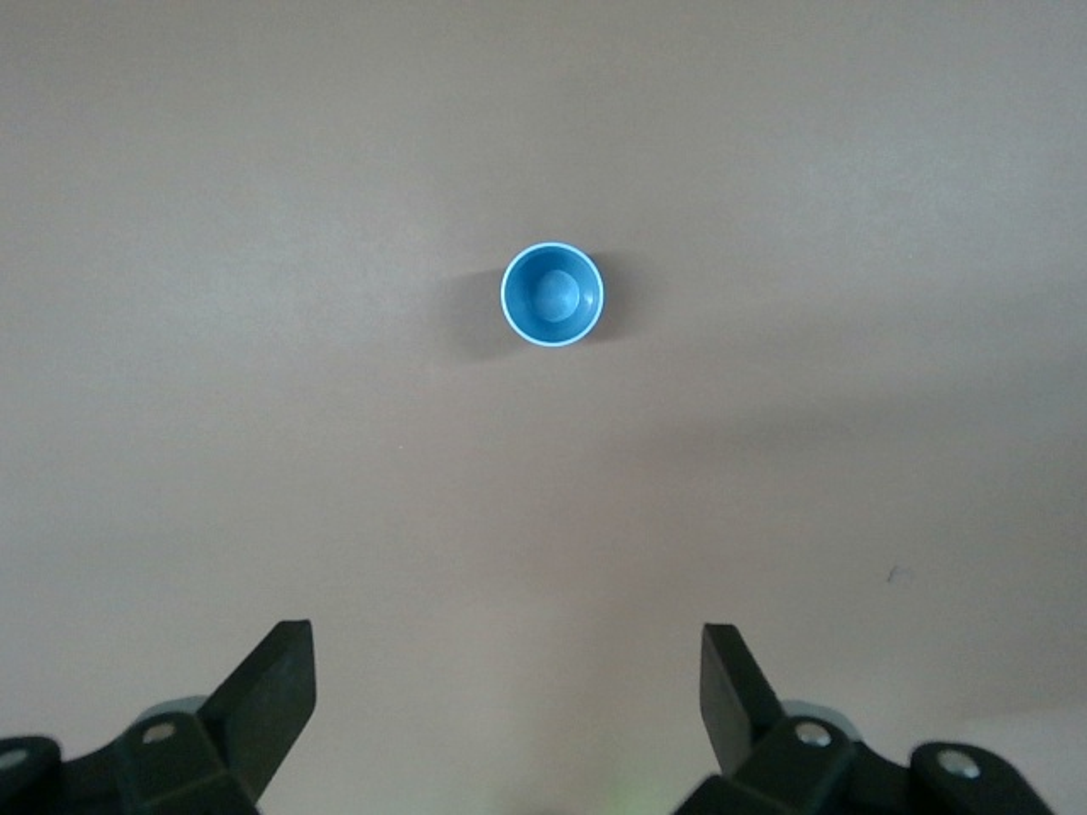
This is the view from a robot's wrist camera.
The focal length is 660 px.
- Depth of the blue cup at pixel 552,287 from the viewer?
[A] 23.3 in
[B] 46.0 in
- A
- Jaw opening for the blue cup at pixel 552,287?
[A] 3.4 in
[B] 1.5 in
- A
